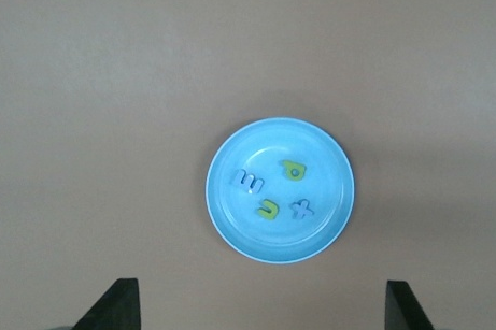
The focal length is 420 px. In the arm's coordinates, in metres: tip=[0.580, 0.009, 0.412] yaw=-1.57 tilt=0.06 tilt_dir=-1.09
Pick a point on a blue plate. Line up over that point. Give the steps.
Blue plate: at (279, 180)
Going straight down, the gripper lands at: (266, 173)
Gap right in the image ≈ 0.018 m
Gap up in the image ≈ -0.010 m
Image right, in the arm's axes = (cos(yaw), sin(yaw)) = (cos(-1.57), sin(-1.57)) = (0.001, -1.000)
Image up, in the arm's axes = (-sin(yaw), cos(yaw)) = (1.000, 0.001)
Move = gap right * image right + gap up * image up = 0.018 * (0.001, -1.000) + (-0.010) * (1.000, 0.001) = (-0.010, -0.018) m
New position = tip + move = (0.580, 0.009) + (-0.010, -0.018) = (0.570, -0.009) m
Length of the move = sqrt((-0.010)^2 + (-0.018)^2) = 0.021 m
Lined up before the move (within 0.02 m)? 0.021 >= 0.02, so no
